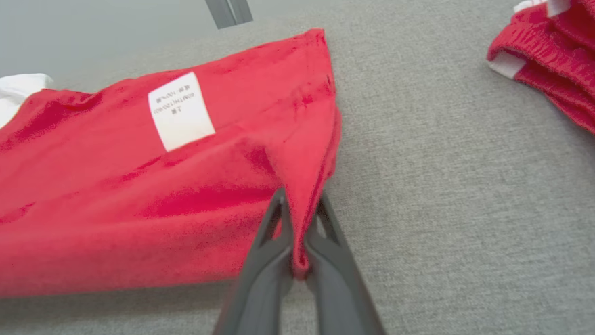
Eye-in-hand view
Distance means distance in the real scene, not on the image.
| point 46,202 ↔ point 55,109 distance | 12.4 cm |
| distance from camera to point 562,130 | 17.2 cm |
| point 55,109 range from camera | 28.5 cm |
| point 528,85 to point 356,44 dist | 12.2 cm |
